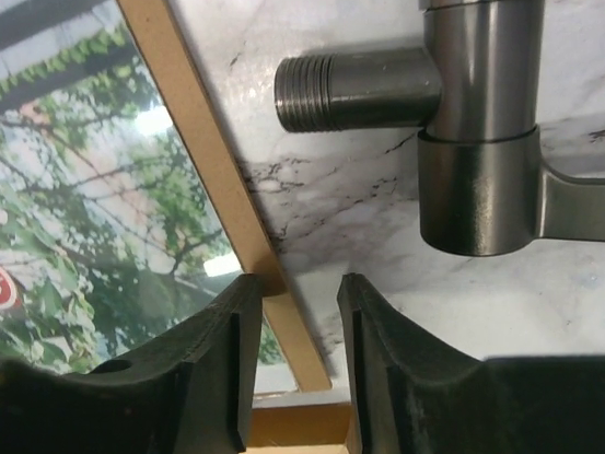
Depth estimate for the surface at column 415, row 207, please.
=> about 13.3 centimeters
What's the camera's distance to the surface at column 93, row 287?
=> about 17.4 centimeters
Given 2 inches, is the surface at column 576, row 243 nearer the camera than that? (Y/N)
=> N
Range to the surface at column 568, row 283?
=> about 13.3 centimeters
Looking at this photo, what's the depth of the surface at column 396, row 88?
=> about 10.0 centimeters
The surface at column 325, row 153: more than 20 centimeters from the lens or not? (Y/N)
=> N
